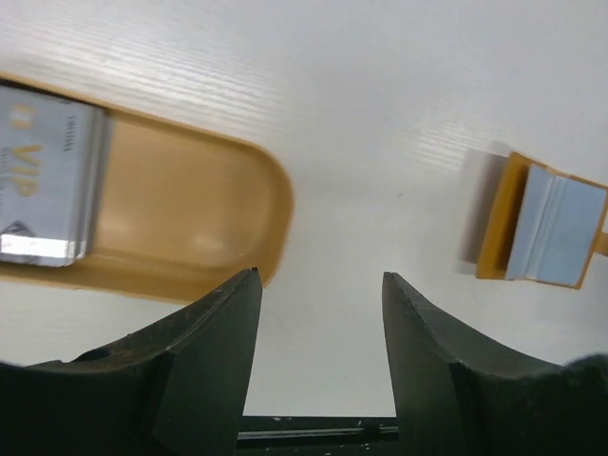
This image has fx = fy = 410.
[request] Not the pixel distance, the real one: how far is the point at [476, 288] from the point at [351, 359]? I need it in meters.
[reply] 0.128 m
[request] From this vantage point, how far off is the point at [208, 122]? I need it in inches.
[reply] 10.6 in
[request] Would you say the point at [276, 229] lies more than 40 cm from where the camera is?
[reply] no
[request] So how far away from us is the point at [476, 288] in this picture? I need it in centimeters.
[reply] 35.5 cm
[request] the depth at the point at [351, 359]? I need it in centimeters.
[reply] 33.5 cm
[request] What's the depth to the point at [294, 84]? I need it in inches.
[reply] 10.9 in
